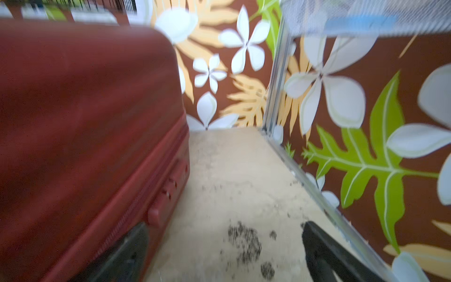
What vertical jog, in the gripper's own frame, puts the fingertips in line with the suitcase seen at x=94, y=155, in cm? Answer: up: 3
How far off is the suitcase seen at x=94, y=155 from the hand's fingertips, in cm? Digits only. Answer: 10
